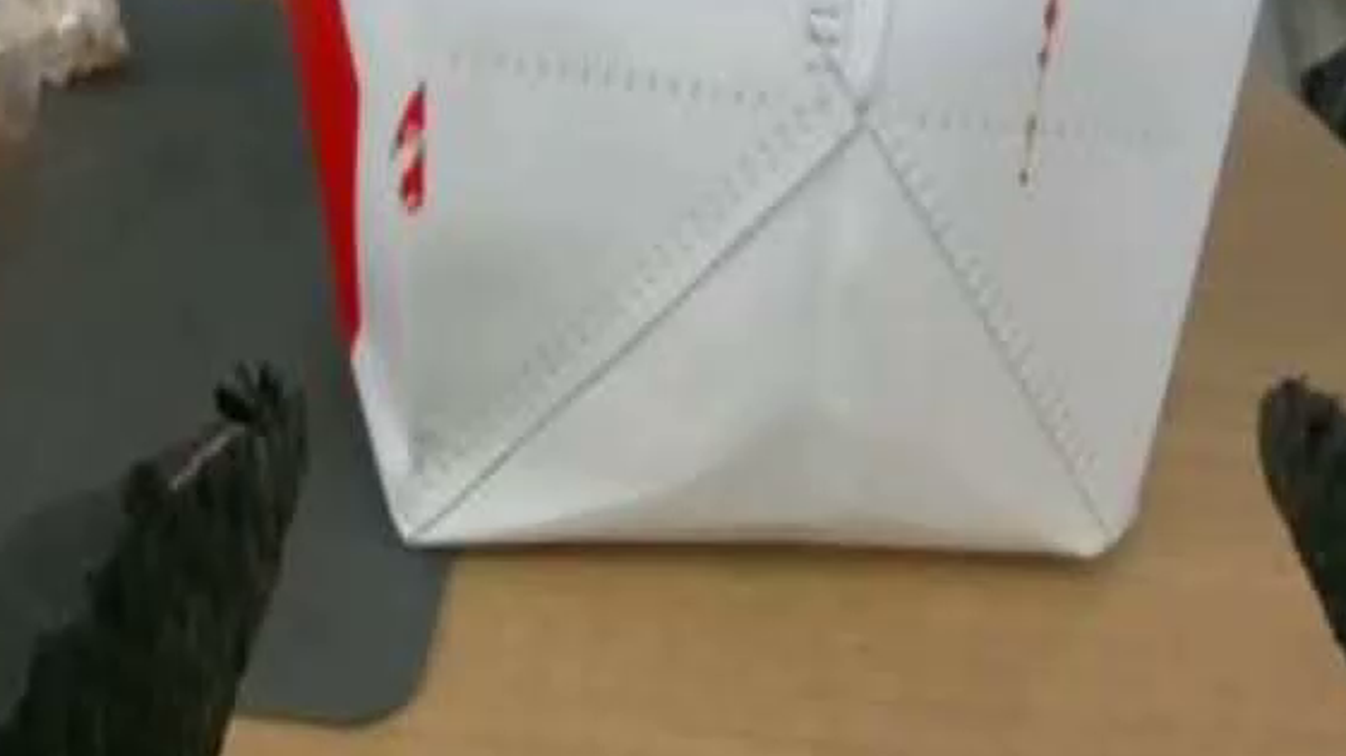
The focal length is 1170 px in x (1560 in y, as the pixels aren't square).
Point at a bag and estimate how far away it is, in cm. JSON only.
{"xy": [742, 37], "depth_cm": 26.1}
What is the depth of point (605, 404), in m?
0.286
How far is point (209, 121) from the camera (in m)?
0.467
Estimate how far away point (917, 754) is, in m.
0.268
